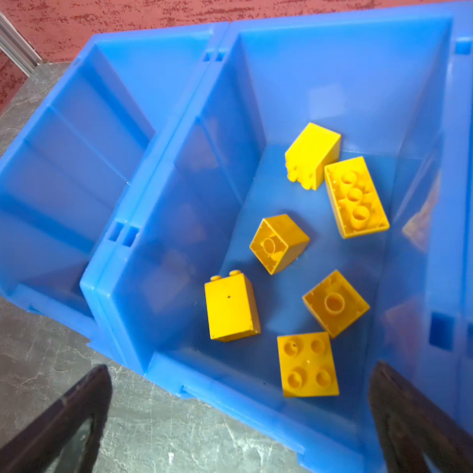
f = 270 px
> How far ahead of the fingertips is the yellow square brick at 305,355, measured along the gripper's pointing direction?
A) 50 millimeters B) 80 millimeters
A
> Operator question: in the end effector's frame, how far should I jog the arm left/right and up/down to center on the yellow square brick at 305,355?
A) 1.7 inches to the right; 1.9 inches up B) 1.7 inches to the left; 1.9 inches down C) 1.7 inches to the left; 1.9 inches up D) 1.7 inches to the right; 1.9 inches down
D
